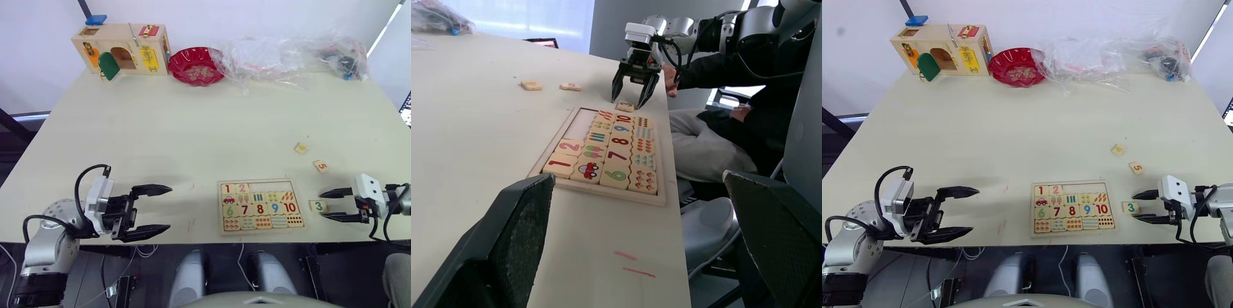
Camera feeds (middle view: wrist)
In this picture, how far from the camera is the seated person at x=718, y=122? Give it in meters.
0.959 m
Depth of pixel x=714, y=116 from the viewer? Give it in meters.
1.008 m
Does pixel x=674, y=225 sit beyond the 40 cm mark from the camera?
No
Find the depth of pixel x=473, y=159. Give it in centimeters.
24.0 cm
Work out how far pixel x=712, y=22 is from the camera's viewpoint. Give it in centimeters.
43.7 cm
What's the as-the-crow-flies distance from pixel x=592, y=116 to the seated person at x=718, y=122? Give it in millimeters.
721 mm
